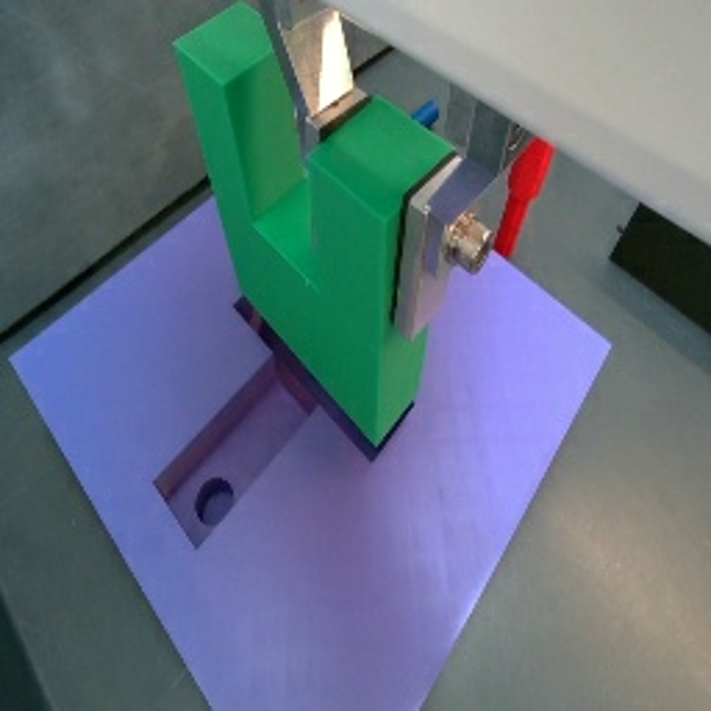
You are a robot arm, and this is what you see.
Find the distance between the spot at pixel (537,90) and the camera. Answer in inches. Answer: Around 2.7 in
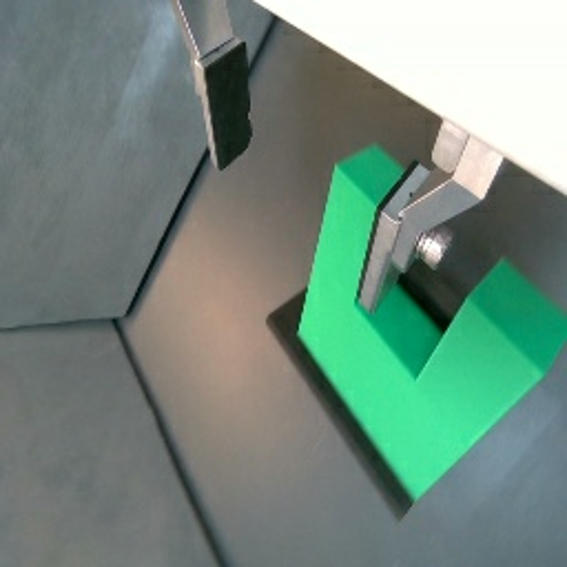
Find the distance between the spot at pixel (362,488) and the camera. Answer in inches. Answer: Around 9.1 in
